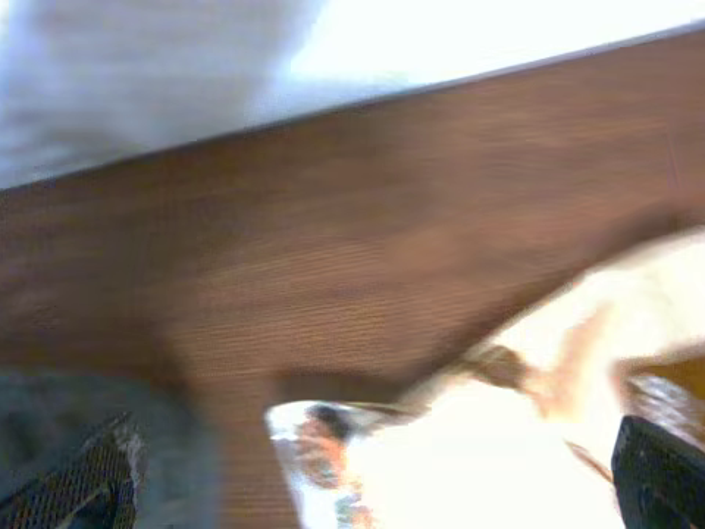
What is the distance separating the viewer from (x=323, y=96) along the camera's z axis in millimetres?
268

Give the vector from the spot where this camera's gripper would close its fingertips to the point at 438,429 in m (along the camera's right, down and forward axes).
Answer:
(0.036, 0.045, 0.134)

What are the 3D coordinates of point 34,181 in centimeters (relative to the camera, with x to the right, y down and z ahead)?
(-21.6, -5.7, 33.5)

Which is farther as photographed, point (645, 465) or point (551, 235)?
point (551, 235)

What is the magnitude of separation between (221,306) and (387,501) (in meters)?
0.139

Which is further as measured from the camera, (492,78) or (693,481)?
(492,78)

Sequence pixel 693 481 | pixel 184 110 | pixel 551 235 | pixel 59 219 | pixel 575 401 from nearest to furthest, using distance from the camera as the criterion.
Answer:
pixel 693 481
pixel 575 401
pixel 551 235
pixel 184 110
pixel 59 219

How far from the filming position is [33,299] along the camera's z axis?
0.321 metres

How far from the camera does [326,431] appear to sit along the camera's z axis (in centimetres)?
24.8

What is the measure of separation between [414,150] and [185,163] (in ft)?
0.472

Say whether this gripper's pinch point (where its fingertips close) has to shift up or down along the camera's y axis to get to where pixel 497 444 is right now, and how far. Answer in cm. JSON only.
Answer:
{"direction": "down", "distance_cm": 4.9}

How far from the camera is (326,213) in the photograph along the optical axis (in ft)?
0.880

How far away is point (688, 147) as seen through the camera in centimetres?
21.7

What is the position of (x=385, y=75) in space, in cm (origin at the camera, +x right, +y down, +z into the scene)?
(1.8, -10.2, 25.6)

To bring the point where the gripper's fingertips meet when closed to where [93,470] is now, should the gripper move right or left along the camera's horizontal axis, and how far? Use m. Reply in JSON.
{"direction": "left", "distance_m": 0.048}

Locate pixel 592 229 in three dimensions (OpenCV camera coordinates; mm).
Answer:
(117, -17, 225)

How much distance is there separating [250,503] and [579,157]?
0.248 meters

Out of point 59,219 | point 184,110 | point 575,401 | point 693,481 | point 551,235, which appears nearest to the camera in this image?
point 693,481

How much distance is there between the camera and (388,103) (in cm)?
26.7

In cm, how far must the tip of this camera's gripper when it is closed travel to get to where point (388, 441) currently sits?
15.2

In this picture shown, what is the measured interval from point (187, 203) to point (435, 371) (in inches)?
7.02

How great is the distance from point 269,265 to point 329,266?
36mm

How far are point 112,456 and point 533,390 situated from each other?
18.0 centimetres

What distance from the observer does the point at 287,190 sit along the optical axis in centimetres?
27.8

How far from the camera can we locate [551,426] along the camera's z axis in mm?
210

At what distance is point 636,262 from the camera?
0.210 m
